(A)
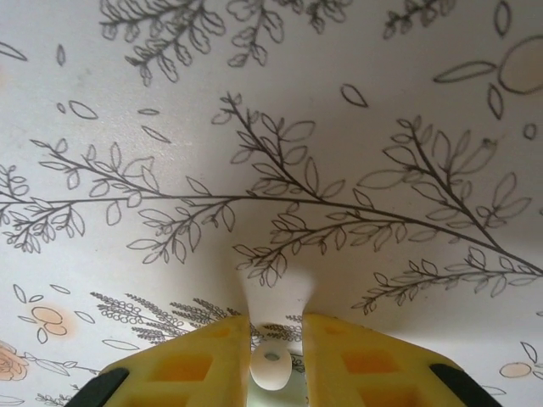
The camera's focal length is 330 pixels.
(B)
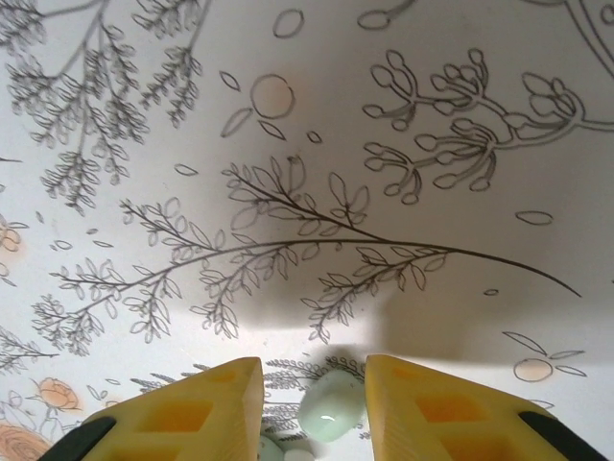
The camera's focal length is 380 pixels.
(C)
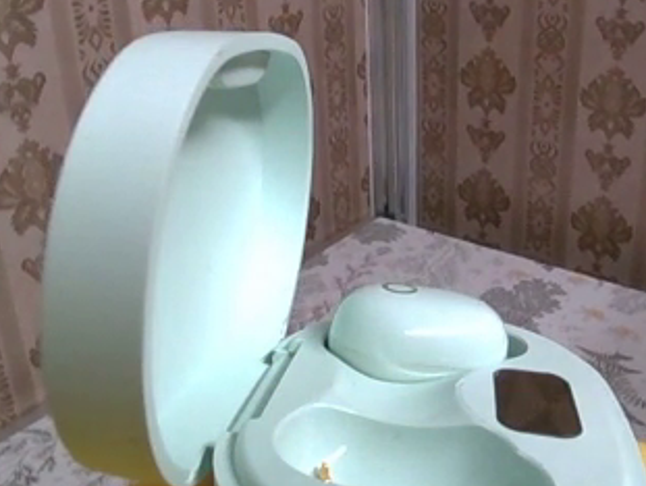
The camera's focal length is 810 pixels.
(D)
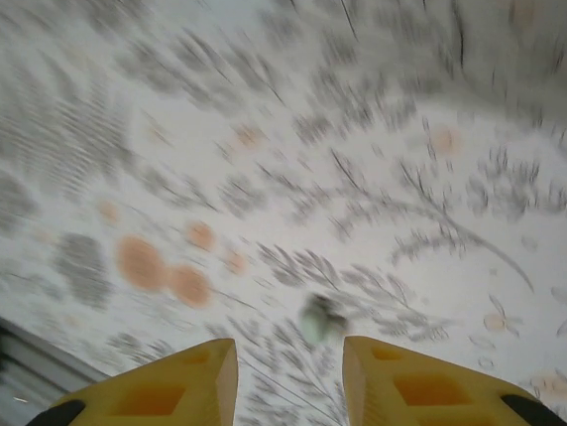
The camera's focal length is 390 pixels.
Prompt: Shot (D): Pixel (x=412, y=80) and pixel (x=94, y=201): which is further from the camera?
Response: pixel (x=94, y=201)

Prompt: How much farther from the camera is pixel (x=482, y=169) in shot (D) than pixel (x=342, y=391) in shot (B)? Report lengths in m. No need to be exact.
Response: 0.06 m

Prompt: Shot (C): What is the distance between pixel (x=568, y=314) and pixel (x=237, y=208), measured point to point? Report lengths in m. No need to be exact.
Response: 0.67 m

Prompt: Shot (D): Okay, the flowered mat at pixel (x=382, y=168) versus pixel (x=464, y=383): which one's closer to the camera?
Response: pixel (x=464, y=383)

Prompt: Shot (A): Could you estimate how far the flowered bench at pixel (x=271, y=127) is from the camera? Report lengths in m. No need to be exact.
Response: 0.06 m

